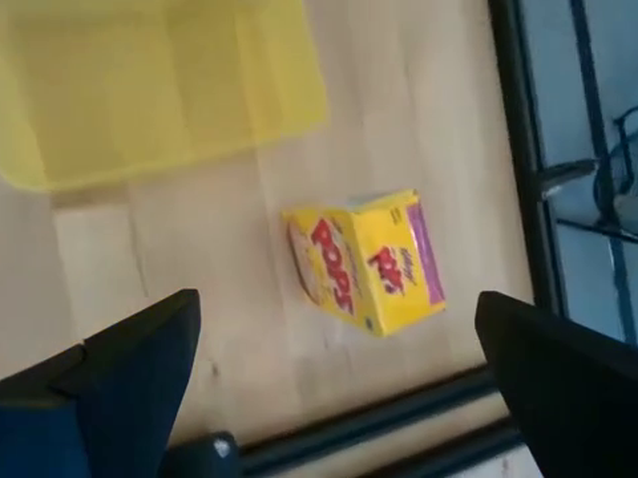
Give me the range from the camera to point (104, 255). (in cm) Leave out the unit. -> 28.2
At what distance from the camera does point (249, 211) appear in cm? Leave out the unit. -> 31.8
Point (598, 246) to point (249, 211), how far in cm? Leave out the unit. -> 168.9
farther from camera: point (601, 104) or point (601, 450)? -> point (601, 104)
